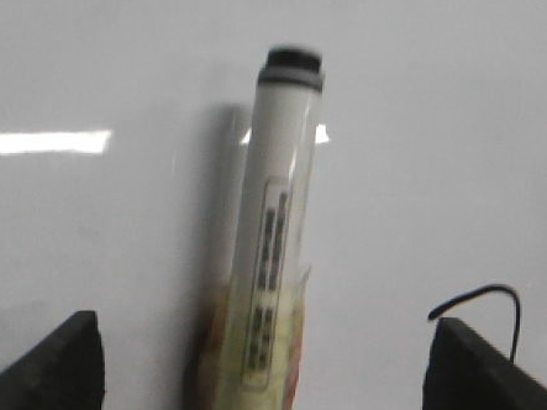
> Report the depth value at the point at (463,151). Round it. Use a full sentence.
The distance between the lens and the point at (463,151) is 0.20 m.
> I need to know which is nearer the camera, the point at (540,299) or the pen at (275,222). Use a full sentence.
Of the pen at (275,222) and the point at (540,299), the one nearer the lens is the pen at (275,222).
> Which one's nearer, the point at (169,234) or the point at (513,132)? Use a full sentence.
Of the point at (169,234) and the point at (513,132), the shallower in depth is the point at (169,234).
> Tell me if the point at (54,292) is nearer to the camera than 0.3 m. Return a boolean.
true
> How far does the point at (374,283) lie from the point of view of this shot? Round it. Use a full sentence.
Measured from the camera, the point at (374,283) is 0.18 m away.
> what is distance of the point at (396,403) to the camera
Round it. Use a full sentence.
Looking through the camera, the point at (396,403) is about 0.19 m away.
